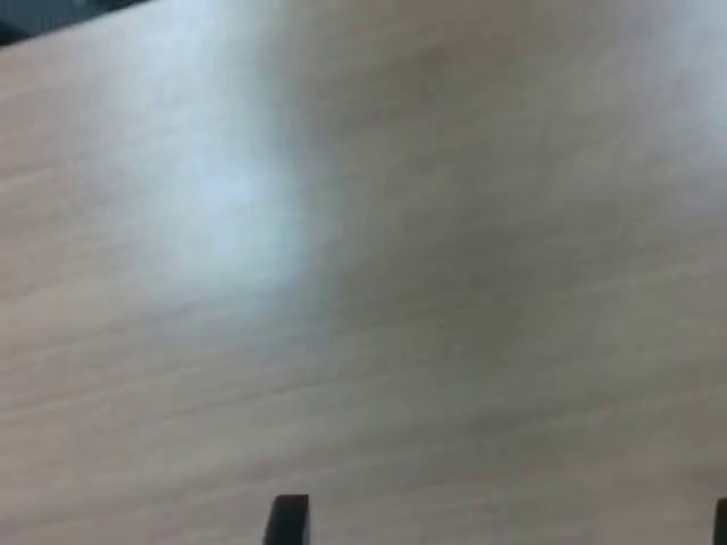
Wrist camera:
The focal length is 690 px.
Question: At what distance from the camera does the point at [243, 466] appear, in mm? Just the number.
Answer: 326

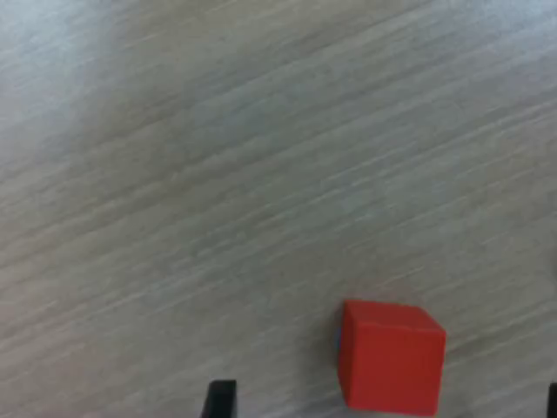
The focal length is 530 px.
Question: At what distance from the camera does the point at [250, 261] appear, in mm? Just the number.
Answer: 172

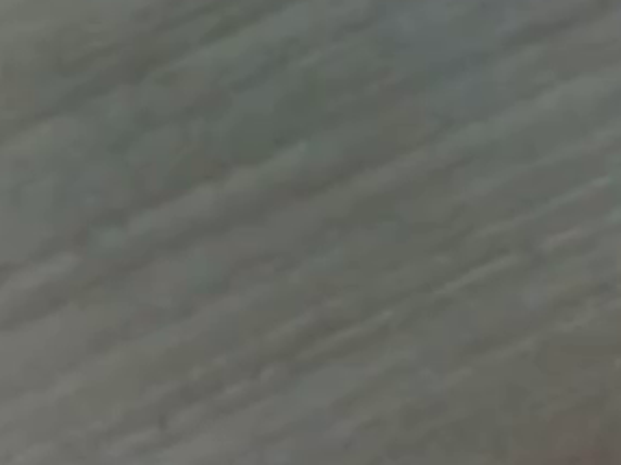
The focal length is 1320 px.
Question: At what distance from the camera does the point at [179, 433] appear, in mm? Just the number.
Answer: 180

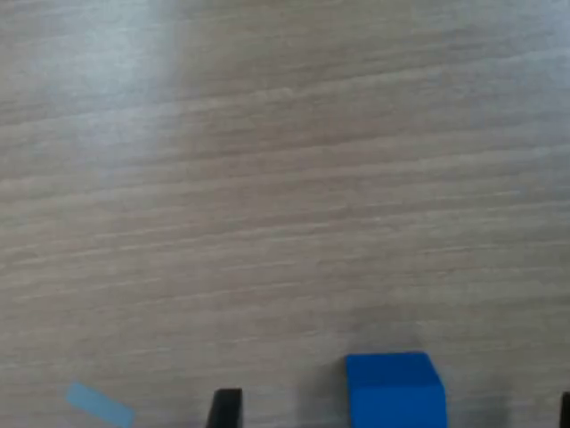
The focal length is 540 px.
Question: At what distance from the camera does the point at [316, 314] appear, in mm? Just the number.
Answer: 172

